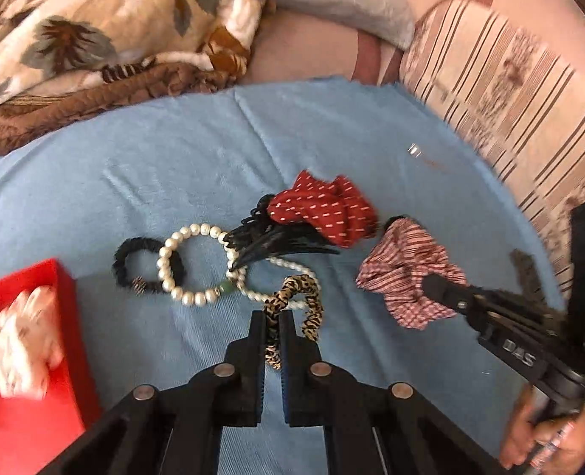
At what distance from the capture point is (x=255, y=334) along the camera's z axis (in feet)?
0.315

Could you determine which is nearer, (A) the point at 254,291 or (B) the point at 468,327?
(A) the point at 254,291

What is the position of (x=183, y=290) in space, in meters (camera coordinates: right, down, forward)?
(-0.081, 0.039, 0.180)

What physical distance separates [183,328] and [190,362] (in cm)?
2.6

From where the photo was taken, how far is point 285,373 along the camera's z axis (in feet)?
0.252

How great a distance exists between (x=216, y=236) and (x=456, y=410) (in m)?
0.270

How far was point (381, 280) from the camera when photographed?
187 millimetres

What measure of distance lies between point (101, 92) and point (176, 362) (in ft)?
1.239

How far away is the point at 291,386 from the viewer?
0.071m

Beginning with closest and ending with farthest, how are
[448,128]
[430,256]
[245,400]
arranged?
[245,400] < [430,256] < [448,128]

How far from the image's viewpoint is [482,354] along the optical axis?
0.660 ft

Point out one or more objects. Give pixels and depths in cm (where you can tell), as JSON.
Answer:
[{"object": "red box", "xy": [12, 433]}, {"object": "bed", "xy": [147, 170], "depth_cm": 23.7}, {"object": "leopard-print band", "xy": [296, 305]}]

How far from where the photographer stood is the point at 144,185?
22.5 centimetres

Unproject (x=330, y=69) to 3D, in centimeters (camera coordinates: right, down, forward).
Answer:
(8.6, -35.5, 46.7)

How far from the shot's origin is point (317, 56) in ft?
1.415

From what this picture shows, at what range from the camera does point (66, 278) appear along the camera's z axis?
0.141 meters

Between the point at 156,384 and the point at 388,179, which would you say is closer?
the point at 156,384

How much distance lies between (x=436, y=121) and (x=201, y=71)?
0.491m
